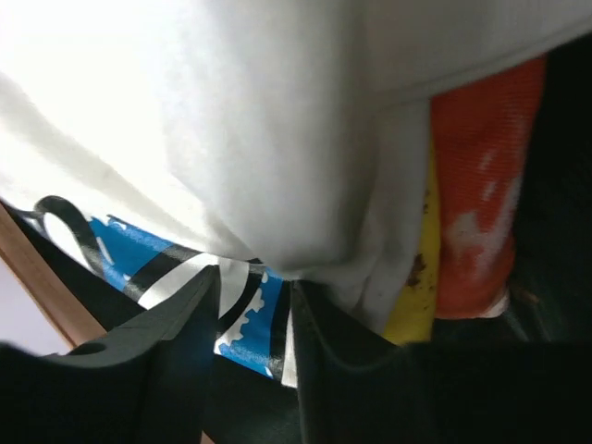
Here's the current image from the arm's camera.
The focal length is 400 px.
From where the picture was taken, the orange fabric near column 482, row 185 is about 4.0in away.
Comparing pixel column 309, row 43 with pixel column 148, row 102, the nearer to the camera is pixel column 309, row 43.
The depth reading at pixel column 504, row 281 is 5.0in.
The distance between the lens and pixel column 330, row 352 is 2.6in.
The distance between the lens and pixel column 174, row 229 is 5.4in.
